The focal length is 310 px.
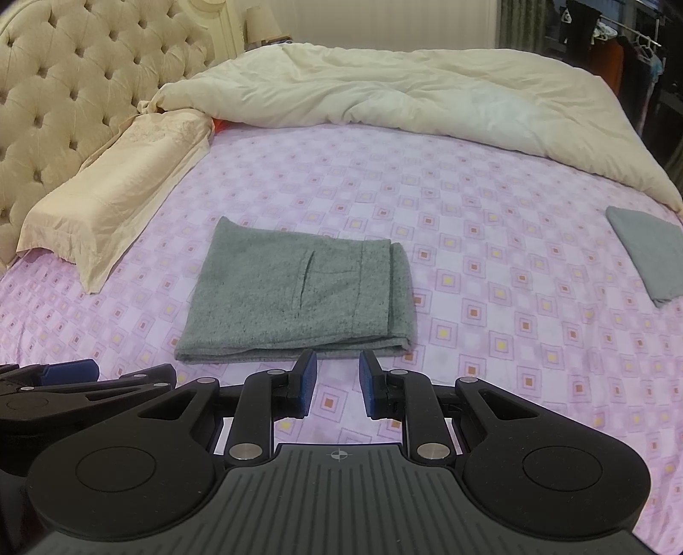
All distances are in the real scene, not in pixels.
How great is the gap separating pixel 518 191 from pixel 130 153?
3.203 feet

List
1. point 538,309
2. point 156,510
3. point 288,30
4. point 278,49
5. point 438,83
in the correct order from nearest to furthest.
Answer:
point 156,510
point 538,309
point 438,83
point 278,49
point 288,30

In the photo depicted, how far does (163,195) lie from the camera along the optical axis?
665 millimetres

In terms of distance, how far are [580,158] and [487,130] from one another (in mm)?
266

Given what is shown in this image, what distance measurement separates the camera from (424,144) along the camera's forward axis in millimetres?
676

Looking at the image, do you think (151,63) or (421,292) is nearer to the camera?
(421,292)

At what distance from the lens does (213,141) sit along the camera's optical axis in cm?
82.7

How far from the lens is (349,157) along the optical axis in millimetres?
664

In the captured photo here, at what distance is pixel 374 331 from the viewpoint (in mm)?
357

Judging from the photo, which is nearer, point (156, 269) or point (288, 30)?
point (156, 269)

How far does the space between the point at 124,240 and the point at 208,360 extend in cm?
40.4

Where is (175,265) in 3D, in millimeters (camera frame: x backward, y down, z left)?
(-504, -42, 281)

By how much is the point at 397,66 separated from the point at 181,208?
0.885 meters

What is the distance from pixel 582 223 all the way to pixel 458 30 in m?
1.539

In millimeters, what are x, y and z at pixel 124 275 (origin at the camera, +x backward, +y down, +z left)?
(-506, -27, 401)

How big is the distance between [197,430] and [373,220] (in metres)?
0.486

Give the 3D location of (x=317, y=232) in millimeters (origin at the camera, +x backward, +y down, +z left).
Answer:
(-516, -93, 31)

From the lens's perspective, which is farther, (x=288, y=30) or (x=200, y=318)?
(x=288, y=30)

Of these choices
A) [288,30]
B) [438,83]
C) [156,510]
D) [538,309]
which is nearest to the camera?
[156,510]

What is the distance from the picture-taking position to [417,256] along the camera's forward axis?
45.8 cm

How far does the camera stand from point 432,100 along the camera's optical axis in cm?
72.7

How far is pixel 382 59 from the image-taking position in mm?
967

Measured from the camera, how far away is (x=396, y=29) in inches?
52.60
